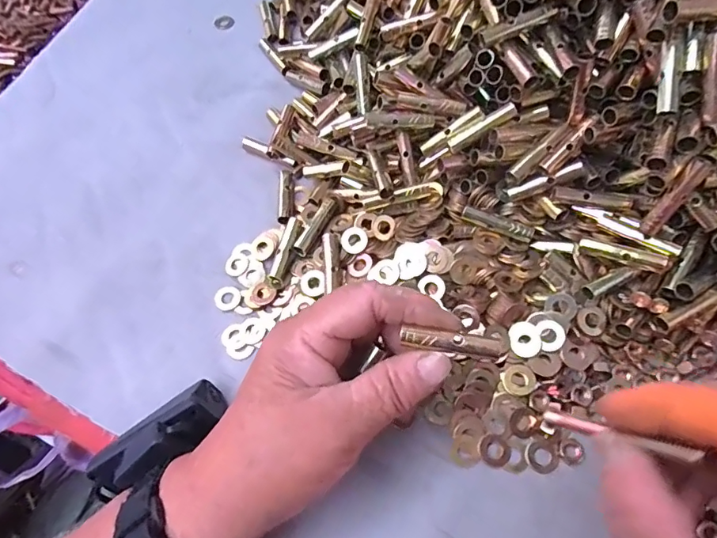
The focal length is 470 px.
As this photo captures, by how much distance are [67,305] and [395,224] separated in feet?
0.686

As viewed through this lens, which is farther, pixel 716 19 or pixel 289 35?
pixel 289 35

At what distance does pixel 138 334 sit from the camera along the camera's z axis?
28.6 cm

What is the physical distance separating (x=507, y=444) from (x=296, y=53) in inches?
12.57

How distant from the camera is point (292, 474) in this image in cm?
18.6

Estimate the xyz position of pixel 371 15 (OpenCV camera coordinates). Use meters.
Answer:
(0.009, -0.183, 0.341)

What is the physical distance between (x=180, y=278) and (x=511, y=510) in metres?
0.236

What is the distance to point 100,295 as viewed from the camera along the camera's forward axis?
0.970 ft

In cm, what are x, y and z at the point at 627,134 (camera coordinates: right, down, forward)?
(15.2, -7.6, 26.6)

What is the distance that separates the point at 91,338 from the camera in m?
0.287

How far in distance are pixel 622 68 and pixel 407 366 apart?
0.201m

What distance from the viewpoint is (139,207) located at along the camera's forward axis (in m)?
0.327

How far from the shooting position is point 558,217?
280 mm

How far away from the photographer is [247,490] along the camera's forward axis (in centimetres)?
18.6

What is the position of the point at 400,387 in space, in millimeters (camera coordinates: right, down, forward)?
(18, 50, 199)

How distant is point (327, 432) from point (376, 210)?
15.6cm

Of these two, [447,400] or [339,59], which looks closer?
[447,400]

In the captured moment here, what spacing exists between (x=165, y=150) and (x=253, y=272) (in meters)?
0.122

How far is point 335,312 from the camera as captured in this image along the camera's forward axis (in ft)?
0.664

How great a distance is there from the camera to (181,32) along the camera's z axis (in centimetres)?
41.4

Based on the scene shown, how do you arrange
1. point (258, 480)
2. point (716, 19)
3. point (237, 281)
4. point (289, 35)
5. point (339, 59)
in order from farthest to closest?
point (289, 35)
point (339, 59)
point (237, 281)
point (716, 19)
point (258, 480)

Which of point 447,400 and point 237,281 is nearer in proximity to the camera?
point 447,400

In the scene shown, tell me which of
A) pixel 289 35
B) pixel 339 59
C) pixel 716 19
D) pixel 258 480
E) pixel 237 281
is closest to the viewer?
pixel 258 480
